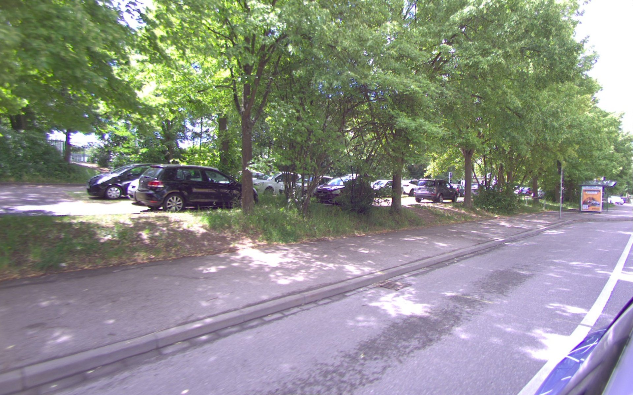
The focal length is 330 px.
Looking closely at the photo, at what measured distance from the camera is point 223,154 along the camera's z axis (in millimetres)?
17632

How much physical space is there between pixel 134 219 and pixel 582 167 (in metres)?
34.2

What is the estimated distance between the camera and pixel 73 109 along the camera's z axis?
518 cm

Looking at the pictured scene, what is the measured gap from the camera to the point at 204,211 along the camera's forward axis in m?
9.71

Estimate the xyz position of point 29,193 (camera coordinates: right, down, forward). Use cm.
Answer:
(-1198, -3, 1388)

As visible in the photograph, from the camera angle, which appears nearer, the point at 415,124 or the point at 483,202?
the point at 415,124

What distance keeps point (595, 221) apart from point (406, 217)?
46.0 ft

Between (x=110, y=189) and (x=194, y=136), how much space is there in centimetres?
2599

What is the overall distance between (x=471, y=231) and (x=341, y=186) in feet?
18.7

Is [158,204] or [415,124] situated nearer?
[415,124]

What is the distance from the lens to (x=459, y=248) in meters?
8.59

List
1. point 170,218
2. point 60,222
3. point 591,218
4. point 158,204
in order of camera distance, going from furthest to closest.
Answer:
point 591,218 > point 158,204 > point 170,218 > point 60,222

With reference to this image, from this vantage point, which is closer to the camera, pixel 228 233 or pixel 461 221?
pixel 228 233

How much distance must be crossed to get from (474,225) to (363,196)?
5.12 metres

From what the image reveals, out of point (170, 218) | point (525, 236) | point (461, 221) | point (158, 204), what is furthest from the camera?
point (461, 221)

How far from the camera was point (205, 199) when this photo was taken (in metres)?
10.6

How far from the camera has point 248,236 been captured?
26.4 ft

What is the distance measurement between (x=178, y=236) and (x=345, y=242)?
13.3ft

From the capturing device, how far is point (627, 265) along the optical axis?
7.13 metres

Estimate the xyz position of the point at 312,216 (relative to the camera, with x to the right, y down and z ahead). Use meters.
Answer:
(-0.01, 0.68, 10.27)

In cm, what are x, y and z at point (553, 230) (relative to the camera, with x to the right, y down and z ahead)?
(1061, 155, 1443)

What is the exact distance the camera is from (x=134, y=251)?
611cm

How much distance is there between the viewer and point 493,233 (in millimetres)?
11872
